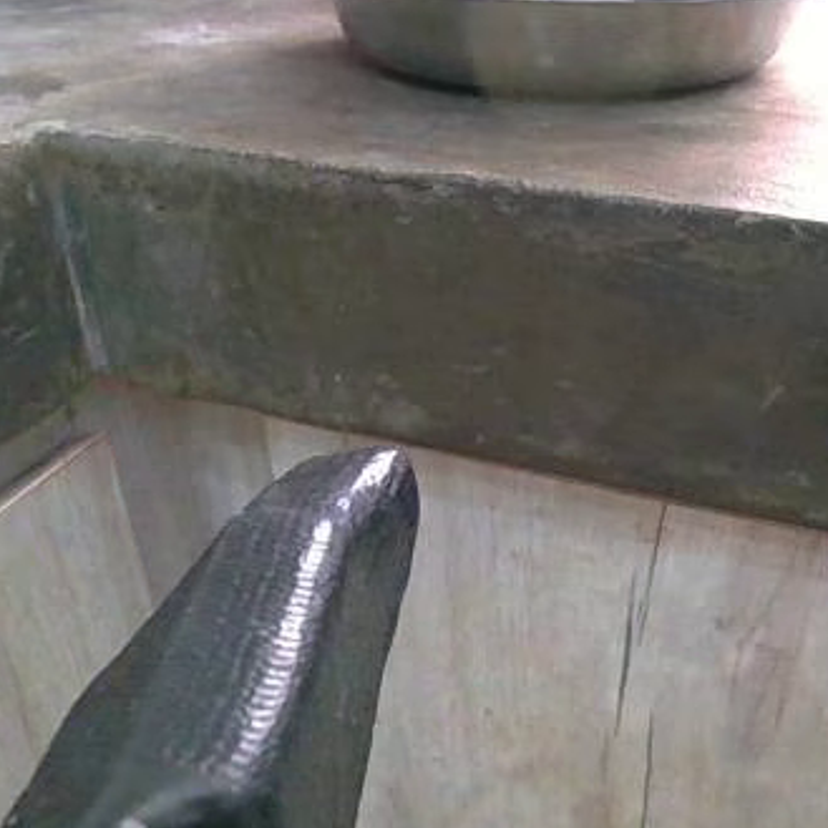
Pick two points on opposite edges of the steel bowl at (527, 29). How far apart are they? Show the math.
True size ≈ 13.2 cm
Endpoints: (338, 11), (772, 53)
Size in the image = √((772 - 338)² + (53 - 11)²) = 436 px
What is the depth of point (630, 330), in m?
0.239
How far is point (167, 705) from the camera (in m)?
0.061
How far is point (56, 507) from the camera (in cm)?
29.7
